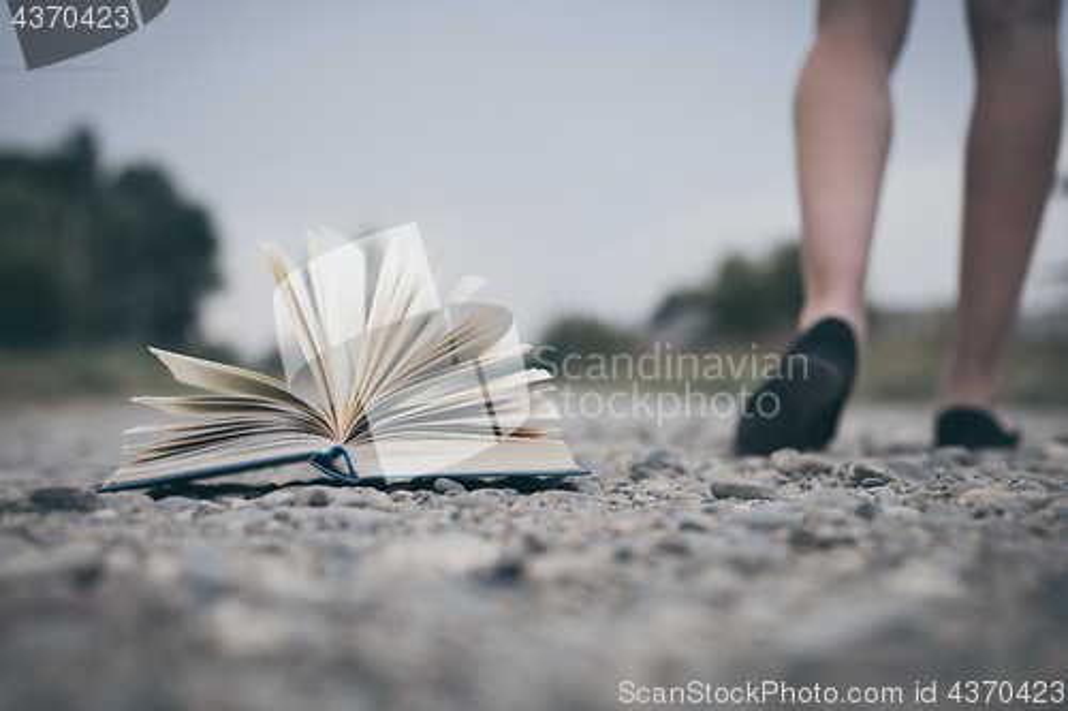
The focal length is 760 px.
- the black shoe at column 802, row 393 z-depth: 0.81 m
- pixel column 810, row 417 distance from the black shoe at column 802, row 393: 0.03 m
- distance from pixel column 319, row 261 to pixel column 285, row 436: 0.15 m
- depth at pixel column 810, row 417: 0.82 m
